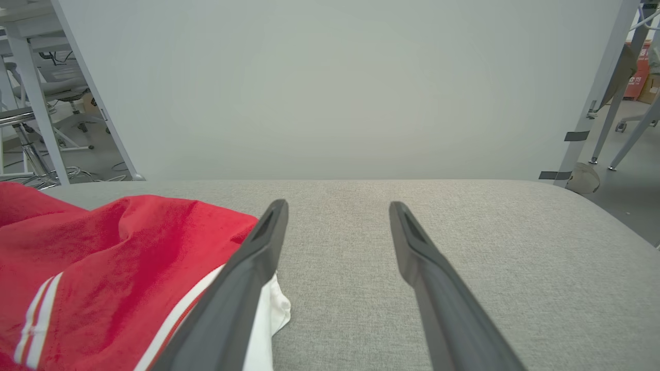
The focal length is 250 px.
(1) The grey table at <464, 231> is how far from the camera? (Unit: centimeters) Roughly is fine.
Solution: Somewhere near 30 centimeters.
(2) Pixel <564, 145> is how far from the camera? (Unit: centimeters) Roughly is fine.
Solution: Somewhere near 53 centimeters.
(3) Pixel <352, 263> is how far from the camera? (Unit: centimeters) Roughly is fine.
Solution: Somewhere near 26 centimeters.
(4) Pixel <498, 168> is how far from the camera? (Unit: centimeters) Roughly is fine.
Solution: Somewhere near 59 centimeters.
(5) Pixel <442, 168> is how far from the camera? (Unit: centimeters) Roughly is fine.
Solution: Somewhere near 61 centimeters.
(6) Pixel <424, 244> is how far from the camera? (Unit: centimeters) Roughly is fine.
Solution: Somewhere near 8 centimeters.
